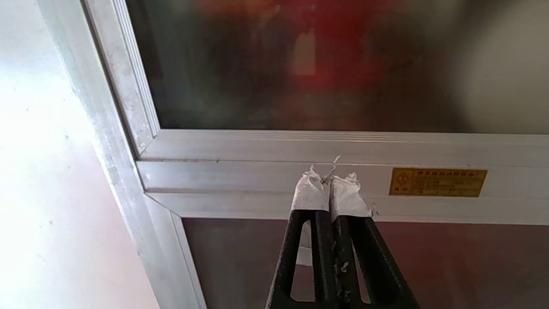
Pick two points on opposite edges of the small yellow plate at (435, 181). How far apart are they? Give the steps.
Actual span: about 9.2 cm
Edge pixels: (390, 181), (484, 183)
Span in the image = sqrt((484 - 390)^2 + (183 - 181)^2) = 94 px
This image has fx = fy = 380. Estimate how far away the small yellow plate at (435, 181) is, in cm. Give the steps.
Distance from the camera = focal length * actual span / span in the image = 380 * 9.2 / 94 = 37.2 cm
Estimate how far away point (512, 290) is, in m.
0.47
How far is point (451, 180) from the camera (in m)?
0.37
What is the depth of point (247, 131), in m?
0.36
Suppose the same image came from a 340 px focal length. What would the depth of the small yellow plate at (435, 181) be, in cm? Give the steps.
Distance from the camera = focal length * actual span / span in the image = 340 * 9.2 / 94 = 33.3 cm
